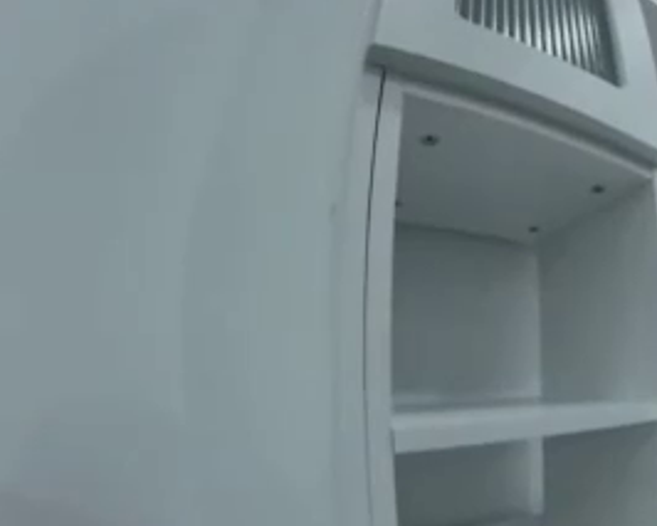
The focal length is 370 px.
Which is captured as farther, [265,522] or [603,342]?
[265,522]

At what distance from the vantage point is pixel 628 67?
308 mm

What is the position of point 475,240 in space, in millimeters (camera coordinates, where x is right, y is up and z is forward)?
(204, 39, 519)

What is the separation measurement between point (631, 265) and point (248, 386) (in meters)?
0.46

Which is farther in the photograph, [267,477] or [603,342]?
[267,477]

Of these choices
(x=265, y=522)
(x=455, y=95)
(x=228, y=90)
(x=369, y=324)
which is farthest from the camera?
(x=228, y=90)

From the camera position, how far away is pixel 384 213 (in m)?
0.26

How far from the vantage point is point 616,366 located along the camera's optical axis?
0.30 meters

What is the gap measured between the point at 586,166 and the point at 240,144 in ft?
1.42

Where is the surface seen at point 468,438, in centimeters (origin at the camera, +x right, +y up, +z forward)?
(8.5, -11.5, 21.5)

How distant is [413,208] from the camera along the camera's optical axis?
1.532 ft

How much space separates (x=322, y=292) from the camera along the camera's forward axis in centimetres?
49.9

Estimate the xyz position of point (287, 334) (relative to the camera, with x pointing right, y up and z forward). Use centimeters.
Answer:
(-5.2, -8.6, 48.3)

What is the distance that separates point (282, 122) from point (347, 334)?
41.6 centimetres

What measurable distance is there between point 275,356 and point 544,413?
33.4cm

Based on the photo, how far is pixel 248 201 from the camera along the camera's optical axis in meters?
0.53

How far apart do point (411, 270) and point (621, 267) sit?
0.882ft

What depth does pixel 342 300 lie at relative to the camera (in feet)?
0.79

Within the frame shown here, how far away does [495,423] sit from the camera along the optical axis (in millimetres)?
219

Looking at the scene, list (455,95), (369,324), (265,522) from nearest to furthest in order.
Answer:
(369,324)
(455,95)
(265,522)

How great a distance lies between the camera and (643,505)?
0.699 feet

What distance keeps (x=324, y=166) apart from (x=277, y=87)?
0.484ft

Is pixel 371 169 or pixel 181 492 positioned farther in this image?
pixel 181 492
